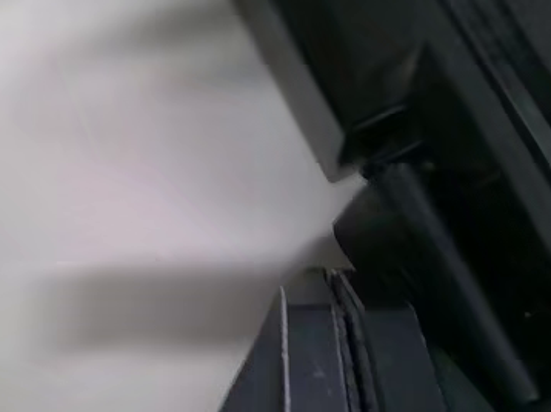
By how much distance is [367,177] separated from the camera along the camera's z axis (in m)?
0.087

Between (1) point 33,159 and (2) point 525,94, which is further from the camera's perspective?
(1) point 33,159

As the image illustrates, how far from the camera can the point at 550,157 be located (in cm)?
7.5

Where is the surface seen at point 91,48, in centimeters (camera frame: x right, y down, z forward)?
(-3.4, -2.9, 11.1)

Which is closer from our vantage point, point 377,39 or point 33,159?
point 377,39

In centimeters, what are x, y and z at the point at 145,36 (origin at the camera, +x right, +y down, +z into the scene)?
(-2.4, -3.1, 11.1)

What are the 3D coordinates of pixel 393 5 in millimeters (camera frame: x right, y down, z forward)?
(15, -25, 79)

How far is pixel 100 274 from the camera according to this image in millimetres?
103

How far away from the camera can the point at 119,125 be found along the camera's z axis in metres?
0.108

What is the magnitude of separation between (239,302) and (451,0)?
0.184ft

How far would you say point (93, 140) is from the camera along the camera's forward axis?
0.352 feet

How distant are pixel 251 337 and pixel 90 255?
0.031m

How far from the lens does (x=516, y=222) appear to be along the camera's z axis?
7.4 cm

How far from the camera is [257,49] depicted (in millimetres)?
109

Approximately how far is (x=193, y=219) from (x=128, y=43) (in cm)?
3.5

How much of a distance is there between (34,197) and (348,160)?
0.183ft

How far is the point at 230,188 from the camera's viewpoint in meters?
0.106

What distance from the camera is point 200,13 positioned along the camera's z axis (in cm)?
11.2

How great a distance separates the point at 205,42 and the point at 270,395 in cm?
6.9

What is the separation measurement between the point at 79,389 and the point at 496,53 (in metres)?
0.081
